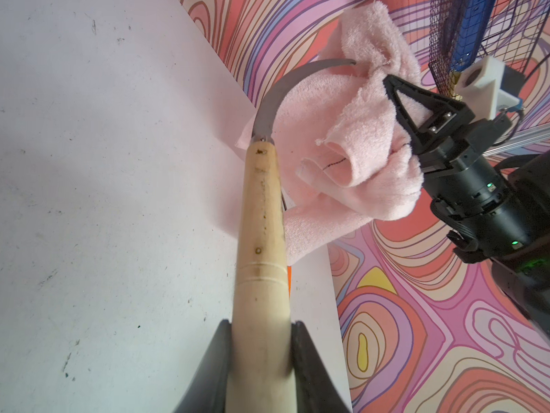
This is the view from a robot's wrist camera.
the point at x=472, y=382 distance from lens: 60.6 centimetres.
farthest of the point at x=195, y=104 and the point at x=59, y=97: The point at x=195, y=104.
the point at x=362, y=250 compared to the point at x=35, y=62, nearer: The point at x=35, y=62.
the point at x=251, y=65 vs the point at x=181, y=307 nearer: The point at x=181, y=307.
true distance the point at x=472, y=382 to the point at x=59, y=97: 92.2 centimetres.
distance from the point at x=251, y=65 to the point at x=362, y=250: 66.5 centimetres.
